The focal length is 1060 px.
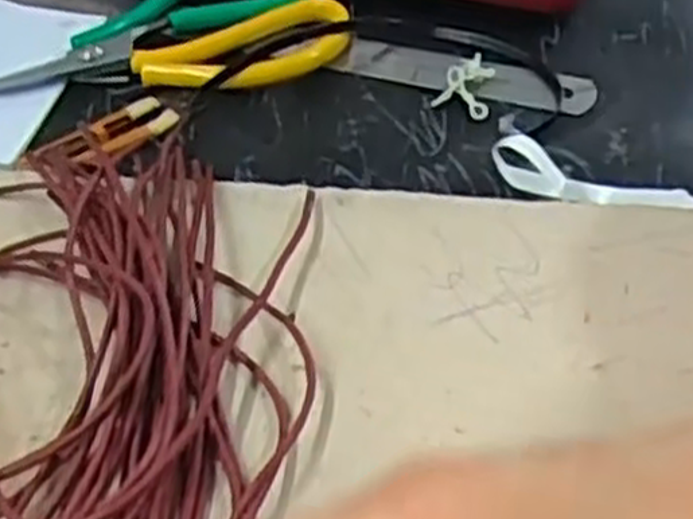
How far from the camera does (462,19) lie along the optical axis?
0.507 metres

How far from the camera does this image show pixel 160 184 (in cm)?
39.9

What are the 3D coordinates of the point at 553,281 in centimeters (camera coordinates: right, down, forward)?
(7.0, 0.8, 35.8)

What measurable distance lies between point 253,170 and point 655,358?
0.612ft

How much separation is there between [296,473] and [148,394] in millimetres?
51

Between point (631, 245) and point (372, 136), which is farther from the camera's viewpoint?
point (372, 136)

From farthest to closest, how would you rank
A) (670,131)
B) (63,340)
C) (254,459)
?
(670,131) → (63,340) → (254,459)

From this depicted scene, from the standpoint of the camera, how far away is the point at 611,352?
333mm

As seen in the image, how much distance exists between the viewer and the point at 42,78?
48.8 cm

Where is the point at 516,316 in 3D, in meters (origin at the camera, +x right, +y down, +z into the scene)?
(0.056, 0.019, 0.347)

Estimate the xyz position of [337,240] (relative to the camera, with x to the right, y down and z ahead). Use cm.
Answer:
(-0.3, -0.7, 37.6)

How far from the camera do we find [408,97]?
1.574 ft

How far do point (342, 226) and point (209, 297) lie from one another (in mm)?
56

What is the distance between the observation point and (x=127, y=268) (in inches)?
13.38

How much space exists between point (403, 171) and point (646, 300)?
131 millimetres

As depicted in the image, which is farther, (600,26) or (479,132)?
(600,26)

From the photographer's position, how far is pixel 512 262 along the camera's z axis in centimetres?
36.6

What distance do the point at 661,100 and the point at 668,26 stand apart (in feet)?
0.201

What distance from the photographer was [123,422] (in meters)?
0.314

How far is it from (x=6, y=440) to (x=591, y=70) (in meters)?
0.304

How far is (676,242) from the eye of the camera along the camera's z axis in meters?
0.369

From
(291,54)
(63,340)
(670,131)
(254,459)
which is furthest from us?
(291,54)
